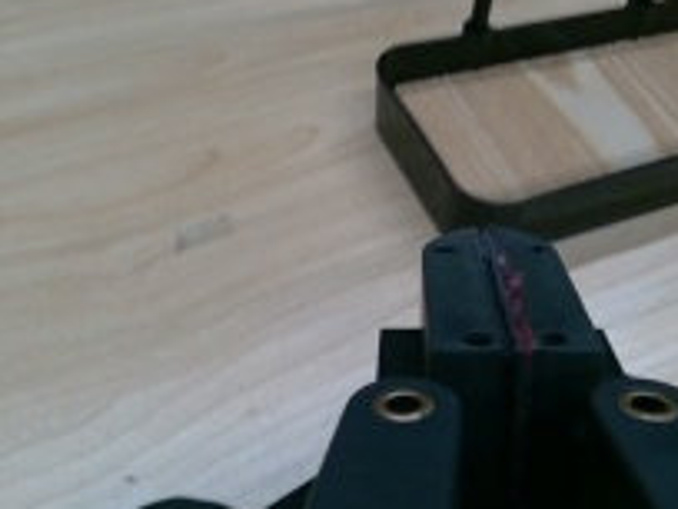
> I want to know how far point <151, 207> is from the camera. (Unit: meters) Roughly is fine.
0.28 meters.
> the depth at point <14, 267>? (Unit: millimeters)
258 millimeters.
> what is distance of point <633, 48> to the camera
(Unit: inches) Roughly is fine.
13 inches.
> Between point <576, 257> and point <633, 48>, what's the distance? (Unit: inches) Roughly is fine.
5 inches.
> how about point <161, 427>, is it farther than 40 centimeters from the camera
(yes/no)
No.
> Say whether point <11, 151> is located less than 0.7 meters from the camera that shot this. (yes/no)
Yes.
